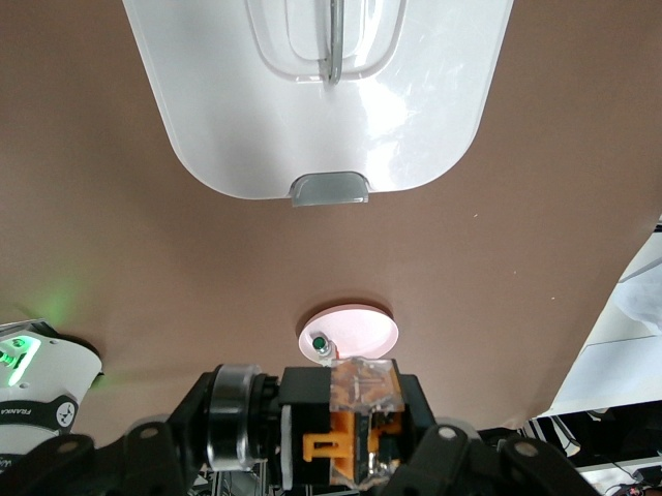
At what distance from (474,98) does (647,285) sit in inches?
26.57

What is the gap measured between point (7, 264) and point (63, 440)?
1.936 ft

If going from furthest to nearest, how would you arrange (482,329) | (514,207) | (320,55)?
1. (482,329)
2. (514,207)
3. (320,55)

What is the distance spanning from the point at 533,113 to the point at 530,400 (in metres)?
0.85

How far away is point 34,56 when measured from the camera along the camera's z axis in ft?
1.24

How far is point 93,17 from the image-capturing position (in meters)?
0.36

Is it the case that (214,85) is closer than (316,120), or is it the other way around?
(214,85)

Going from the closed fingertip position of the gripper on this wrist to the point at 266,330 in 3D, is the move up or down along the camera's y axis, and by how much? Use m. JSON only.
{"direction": "down", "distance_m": 0.076}

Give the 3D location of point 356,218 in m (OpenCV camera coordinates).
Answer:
(0.030, -0.047, 0.555)

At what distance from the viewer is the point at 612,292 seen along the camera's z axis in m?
0.74

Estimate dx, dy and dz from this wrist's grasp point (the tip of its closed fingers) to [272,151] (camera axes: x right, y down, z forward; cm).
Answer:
(-3.7, -13.9, 14.0)

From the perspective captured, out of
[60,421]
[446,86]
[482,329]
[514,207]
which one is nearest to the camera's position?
[446,86]

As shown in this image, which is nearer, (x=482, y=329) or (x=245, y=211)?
(x=245, y=211)

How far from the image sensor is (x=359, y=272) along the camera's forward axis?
63.3 cm

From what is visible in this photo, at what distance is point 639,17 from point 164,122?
472 mm

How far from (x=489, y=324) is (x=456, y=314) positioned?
0.09 meters

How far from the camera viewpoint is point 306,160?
31.3 cm

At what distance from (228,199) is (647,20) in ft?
1.63

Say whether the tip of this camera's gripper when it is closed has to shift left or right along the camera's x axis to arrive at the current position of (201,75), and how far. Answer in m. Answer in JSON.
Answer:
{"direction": "left", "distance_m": 0.077}

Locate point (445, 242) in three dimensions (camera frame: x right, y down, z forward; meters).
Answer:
(0.167, -0.015, 0.605)

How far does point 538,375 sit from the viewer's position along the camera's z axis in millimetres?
949

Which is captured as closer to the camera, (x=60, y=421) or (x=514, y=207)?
(x=514, y=207)

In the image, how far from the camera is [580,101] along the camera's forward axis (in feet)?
1.52

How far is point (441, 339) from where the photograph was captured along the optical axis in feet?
2.60

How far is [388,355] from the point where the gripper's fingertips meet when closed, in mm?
683

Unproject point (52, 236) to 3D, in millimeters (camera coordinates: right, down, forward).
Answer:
(-373, -22, 526)

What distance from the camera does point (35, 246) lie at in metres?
0.53
